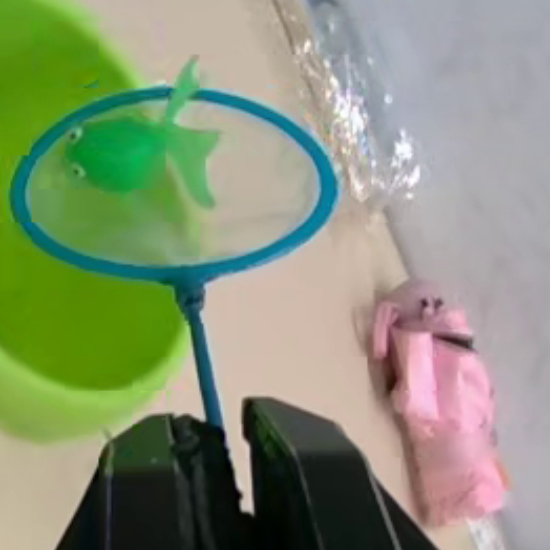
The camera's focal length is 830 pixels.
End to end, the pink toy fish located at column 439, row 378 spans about 17.3 cm.
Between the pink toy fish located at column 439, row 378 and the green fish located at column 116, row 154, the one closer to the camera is the green fish.
